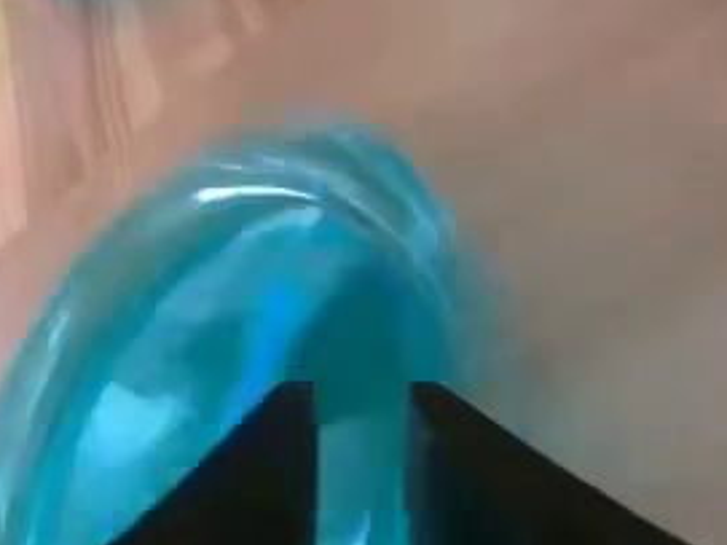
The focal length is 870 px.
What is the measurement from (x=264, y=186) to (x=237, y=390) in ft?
0.17

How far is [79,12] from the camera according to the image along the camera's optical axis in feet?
1.33

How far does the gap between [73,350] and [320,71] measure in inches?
4.03

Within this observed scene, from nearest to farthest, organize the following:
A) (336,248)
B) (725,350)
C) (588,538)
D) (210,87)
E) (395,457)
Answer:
(588,538)
(725,350)
(395,457)
(336,248)
(210,87)

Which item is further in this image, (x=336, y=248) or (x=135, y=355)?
(x=135, y=355)

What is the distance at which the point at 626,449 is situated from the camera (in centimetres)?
15.6

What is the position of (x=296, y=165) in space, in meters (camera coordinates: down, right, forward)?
(-0.027, -0.017, 0.219)

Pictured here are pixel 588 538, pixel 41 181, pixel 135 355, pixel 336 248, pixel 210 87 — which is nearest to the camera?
pixel 588 538

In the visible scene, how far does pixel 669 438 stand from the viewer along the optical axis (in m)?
0.15

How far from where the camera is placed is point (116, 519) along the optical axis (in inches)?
8.16

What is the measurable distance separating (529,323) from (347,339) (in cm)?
4.1

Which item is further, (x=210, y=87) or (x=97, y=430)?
(x=210, y=87)

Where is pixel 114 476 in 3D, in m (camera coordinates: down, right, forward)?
(0.051, -0.063, 0.214)

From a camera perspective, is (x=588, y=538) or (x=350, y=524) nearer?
(x=588, y=538)

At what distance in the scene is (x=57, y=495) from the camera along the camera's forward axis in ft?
0.72

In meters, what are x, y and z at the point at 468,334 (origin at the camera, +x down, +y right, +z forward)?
(0.013, 0.021, 0.181)

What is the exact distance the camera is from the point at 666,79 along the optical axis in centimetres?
18.4

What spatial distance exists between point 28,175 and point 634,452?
0.983 ft

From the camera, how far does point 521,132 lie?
196 millimetres

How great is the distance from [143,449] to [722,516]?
13.1cm

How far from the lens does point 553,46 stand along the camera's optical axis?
0.661 ft

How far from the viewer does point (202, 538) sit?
0.213 feet

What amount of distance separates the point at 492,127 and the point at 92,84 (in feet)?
0.77
